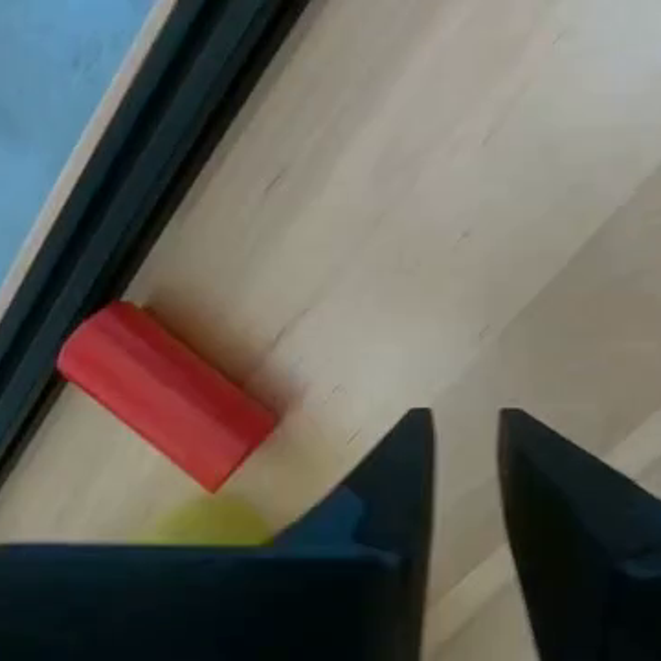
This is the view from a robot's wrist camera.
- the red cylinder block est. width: 0.031 metres
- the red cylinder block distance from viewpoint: 0.175 metres
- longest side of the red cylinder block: 0.063 metres
